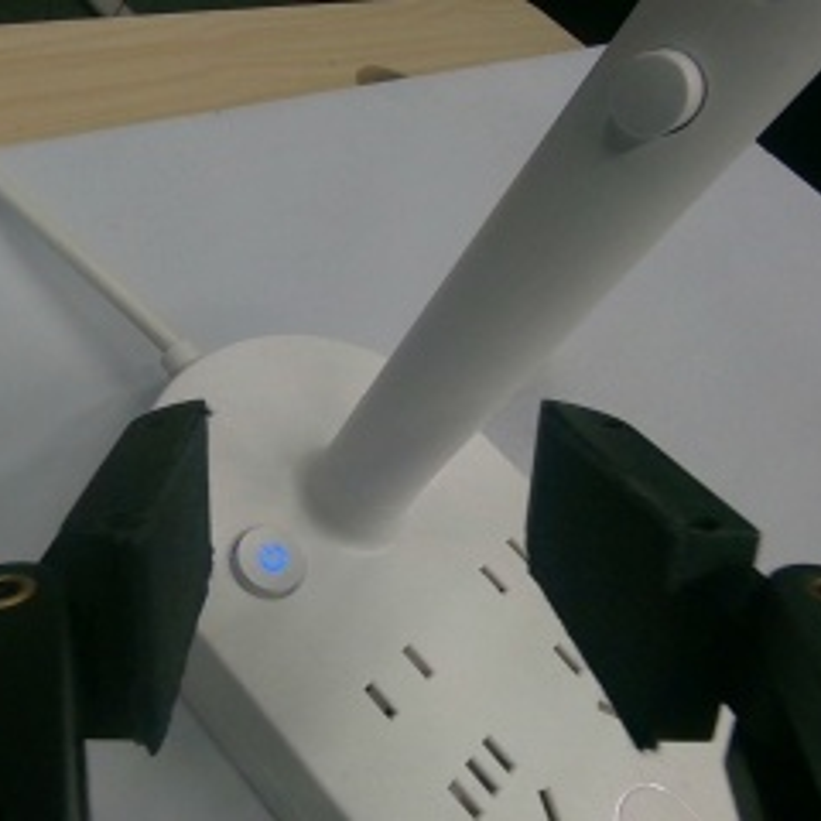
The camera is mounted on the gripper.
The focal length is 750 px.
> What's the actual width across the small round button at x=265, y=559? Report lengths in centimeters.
Side to side, the width of the small round button at x=265, y=559 is about 1.6 cm.
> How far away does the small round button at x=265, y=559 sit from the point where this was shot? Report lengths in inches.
The distance between the lens and the small round button at x=265, y=559 is 6.1 in.
